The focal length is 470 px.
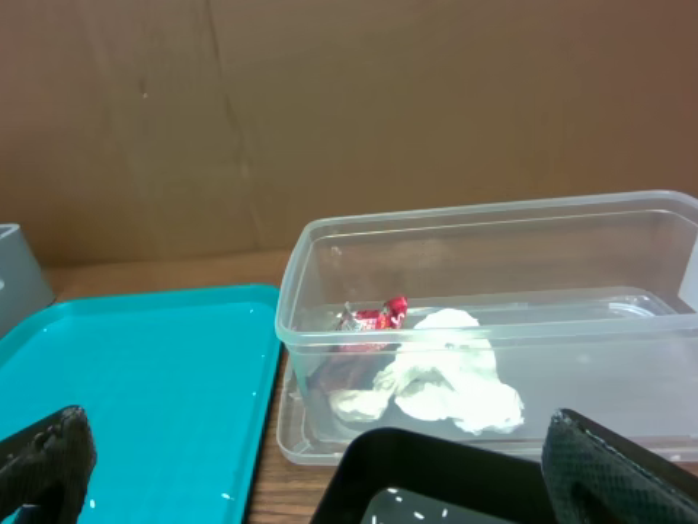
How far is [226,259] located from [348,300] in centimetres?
24.7

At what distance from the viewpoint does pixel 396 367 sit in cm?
30.9

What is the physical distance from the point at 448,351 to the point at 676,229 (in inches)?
10.11

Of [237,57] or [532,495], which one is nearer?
[532,495]

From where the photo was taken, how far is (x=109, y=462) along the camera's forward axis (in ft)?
1.071

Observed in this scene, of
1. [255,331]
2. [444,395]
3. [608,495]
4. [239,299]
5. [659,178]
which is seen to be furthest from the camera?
[659,178]

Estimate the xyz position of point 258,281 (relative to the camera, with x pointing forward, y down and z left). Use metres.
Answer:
(0.572, 0.024, 0.112)

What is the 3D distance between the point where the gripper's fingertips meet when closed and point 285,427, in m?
0.268

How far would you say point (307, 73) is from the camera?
54.7cm

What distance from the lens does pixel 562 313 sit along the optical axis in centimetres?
43.9

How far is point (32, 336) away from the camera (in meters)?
0.492

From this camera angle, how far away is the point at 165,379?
407mm

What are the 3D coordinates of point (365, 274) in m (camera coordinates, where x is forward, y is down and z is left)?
(0.451, 0.012, -0.015)

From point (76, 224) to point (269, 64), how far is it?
0.359 meters

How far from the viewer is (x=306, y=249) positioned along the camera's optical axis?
38.9 centimetres

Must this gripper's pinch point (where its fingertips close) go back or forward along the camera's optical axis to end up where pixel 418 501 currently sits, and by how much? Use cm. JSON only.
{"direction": "forward", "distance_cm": 18.6}

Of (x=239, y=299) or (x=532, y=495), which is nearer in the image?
(x=532, y=495)

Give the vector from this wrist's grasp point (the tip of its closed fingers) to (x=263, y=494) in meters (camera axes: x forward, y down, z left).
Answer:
(0.202, 0.113, 0.047)

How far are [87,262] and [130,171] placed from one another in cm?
16.8

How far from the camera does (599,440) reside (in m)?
0.081

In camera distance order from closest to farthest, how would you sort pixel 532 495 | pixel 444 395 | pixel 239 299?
pixel 532 495
pixel 444 395
pixel 239 299

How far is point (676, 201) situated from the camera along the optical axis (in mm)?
399

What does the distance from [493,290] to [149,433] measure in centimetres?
32.8

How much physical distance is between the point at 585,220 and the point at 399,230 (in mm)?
162

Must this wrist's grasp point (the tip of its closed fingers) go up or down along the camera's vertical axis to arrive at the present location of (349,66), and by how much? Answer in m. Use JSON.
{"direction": "up", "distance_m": 0.260}

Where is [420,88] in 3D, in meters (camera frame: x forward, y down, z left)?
(0.552, -0.202, -0.082)
